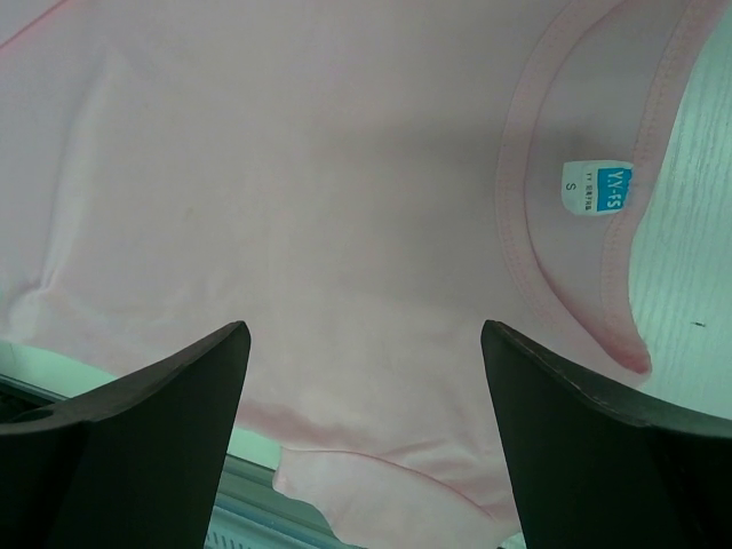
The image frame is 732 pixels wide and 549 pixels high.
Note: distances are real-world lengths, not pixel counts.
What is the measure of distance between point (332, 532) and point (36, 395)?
1.284ft

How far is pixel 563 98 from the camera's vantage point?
205mm

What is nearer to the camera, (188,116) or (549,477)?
(549,477)

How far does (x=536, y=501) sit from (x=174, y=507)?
8.1 centimetres

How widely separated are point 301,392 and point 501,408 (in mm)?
222

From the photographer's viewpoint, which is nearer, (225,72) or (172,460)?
(172,460)

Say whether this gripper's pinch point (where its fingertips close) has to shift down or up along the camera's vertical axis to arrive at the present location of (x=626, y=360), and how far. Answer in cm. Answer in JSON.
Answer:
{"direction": "down", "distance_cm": 2.4}

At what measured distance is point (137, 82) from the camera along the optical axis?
30.5 centimetres

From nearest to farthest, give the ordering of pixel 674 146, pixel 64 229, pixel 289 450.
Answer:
pixel 674 146 → pixel 289 450 → pixel 64 229

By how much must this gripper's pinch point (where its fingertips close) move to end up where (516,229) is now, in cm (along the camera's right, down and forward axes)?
(7.9, -4.4, 8.2)

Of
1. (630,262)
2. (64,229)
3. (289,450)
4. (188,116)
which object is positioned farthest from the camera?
(64,229)

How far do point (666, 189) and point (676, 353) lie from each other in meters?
0.082

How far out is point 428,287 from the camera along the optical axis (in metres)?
0.262

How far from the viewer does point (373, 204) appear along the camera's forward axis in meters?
0.260

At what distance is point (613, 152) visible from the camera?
0.203 meters

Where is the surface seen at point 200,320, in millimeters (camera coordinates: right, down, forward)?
(-132, 32, 352)

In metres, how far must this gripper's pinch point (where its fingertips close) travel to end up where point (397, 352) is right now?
0.139

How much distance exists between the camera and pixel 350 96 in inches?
9.68

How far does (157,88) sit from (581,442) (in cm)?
32.5

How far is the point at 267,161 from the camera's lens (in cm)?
28.1

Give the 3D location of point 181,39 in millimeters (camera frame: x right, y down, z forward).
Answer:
(-118, -152, 279)

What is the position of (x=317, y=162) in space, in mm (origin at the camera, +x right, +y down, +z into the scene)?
(-30, -70, 267)

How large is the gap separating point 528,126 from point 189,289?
267mm

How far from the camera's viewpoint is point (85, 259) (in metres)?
0.391

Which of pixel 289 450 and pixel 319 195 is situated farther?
pixel 289 450

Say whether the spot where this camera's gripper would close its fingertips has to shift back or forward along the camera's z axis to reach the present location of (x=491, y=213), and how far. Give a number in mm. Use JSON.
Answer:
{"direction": "forward", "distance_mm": 85}

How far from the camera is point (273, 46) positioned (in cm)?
25.5
